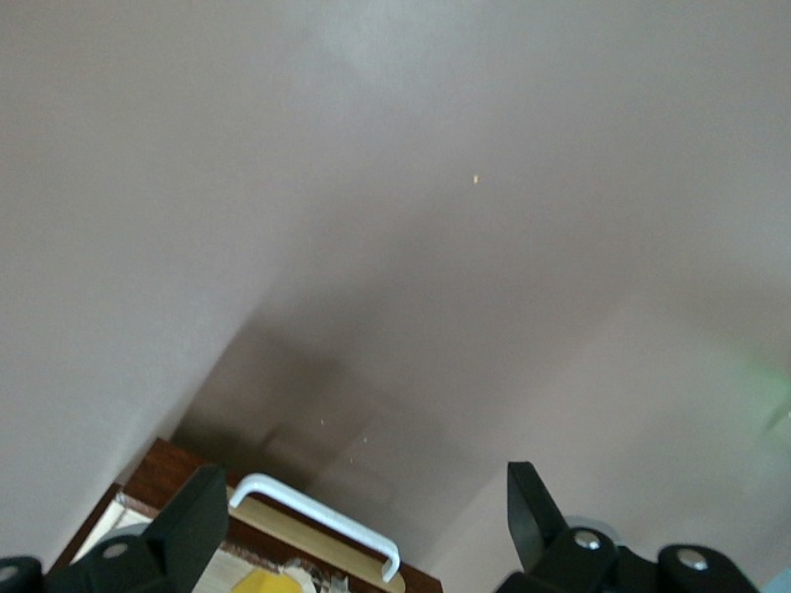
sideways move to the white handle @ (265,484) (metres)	left 0.098
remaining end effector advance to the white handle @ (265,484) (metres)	0.221
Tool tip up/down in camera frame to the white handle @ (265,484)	down
